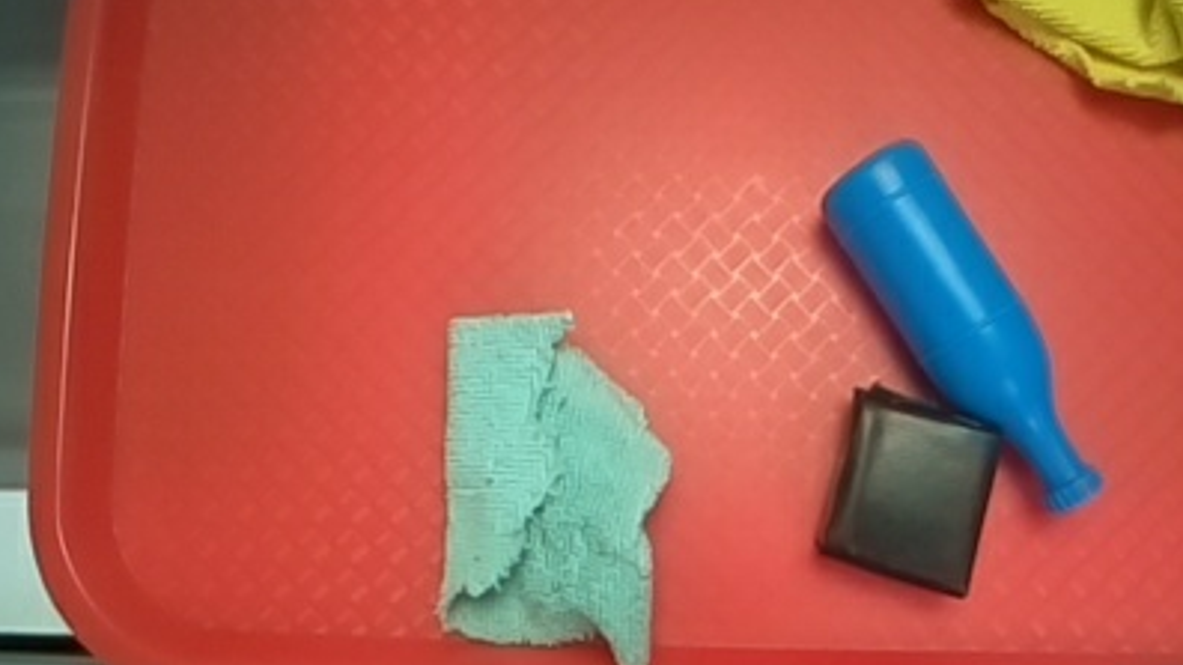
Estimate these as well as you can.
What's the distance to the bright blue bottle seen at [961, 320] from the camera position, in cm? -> 26.5cm
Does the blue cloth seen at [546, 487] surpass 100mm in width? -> no
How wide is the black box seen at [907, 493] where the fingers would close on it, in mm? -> 41mm
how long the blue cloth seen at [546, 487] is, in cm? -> 9.2cm
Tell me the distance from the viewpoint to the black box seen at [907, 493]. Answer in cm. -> 26.8cm
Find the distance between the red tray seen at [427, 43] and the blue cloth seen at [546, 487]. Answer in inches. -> 5.7in
